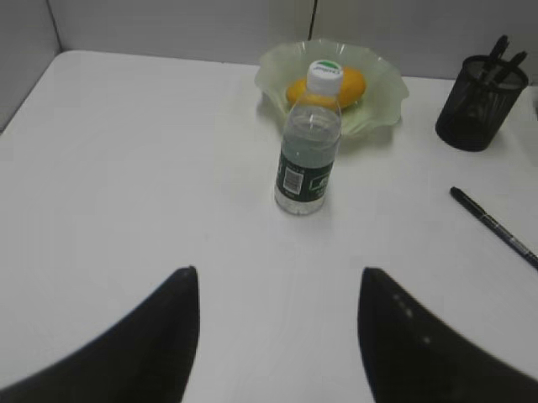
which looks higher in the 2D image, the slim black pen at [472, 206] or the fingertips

In the 2D image, the slim black pen at [472, 206] appears higher than the fingertips.

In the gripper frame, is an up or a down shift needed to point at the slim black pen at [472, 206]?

It's down.

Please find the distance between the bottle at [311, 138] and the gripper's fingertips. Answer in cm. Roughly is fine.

That's about 28 centimeters.

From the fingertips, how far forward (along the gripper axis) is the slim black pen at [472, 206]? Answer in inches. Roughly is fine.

I'd say 14 inches.

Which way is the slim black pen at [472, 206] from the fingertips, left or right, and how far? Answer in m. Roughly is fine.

0.23 meters right.

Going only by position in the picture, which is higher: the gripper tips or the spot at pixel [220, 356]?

In the picture, the gripper tips appear higher than the spot at pixel [220, 356].

